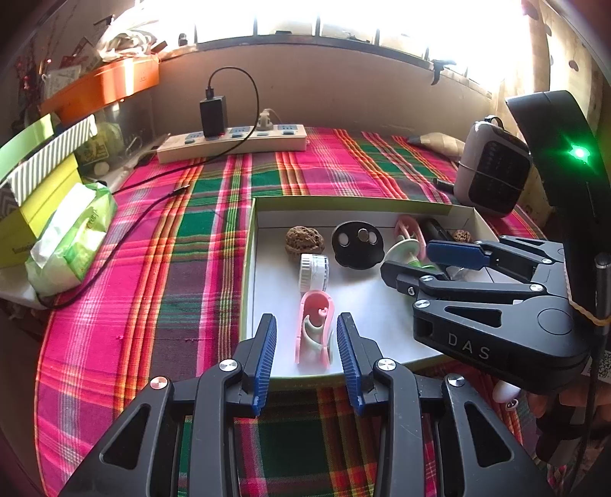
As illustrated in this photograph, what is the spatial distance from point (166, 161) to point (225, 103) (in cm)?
13.8

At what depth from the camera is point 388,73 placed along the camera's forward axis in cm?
40.6

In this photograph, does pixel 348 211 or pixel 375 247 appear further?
pixel 348 211

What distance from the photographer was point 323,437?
0.109 m

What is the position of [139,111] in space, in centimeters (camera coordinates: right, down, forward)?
(-35.9, -32.2, 33.6)

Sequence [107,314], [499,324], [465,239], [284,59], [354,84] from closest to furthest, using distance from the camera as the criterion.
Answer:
[499,324] < [107,314] < [465,239] < [284,59] < [354,84]

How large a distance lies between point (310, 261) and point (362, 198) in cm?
8.8

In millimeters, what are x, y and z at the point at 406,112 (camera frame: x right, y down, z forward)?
(259, -379, 479)

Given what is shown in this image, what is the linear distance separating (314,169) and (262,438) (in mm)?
300

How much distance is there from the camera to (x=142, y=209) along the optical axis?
23.5 cm

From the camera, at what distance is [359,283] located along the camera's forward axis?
0.183 metres

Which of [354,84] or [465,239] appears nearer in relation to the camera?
[465,239]

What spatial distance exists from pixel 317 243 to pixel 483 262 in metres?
0.126

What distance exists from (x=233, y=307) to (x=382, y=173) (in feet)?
0.904

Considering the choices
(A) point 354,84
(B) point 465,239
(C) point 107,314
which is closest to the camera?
(C) point 107,314

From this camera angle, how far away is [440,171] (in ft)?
1.205

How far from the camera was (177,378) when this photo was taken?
0.408 feet

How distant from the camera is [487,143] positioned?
0.207 metres

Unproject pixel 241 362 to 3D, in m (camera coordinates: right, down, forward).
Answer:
(-0.024, 0.038, 0.080)

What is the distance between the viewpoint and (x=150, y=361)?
5.04 inches

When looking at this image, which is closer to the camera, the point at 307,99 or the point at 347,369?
the point at 347,369

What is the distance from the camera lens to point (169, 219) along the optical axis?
0.224m

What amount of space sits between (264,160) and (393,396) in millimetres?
332
